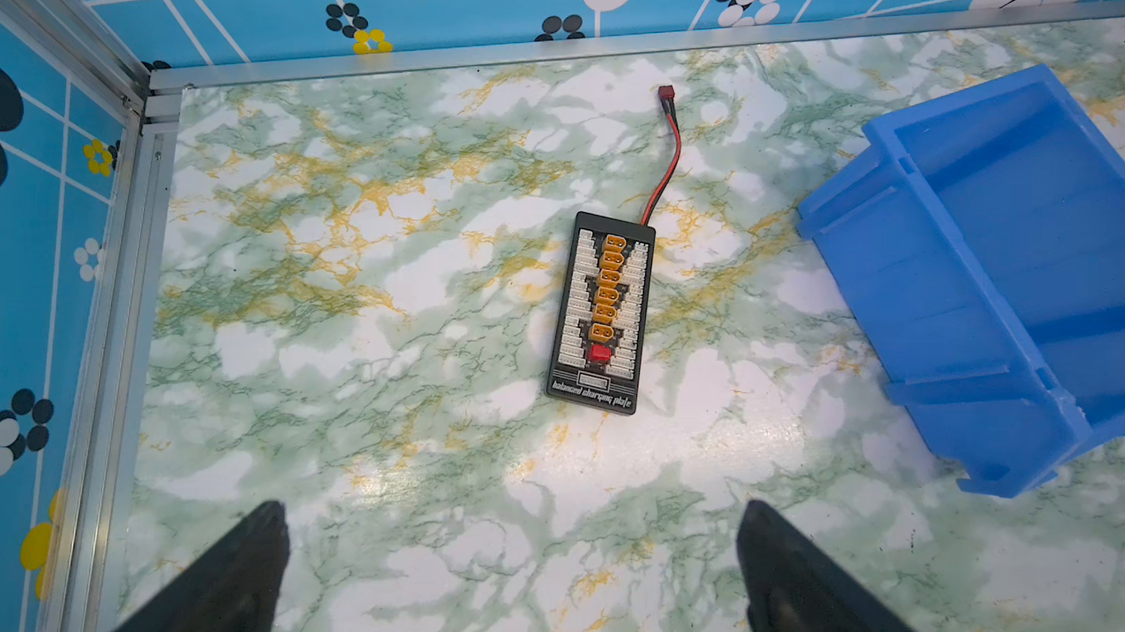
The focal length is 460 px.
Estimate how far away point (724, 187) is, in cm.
41.7
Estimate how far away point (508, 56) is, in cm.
45.6
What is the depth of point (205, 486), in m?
0.326
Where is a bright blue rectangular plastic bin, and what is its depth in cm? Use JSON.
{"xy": [1020, 179], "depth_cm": 35.9}
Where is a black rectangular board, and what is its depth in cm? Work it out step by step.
Pixel: (589, 382)
Endpoints: (589, 405), (619, 219)
Apparent size = √((619 − 589)² + (405 − 219)²) = 188 px
True size ≈ 14.1 cm
Distance = focal length × true size / apparent size = 460 × 14.1 / 188 = 34.5 cm
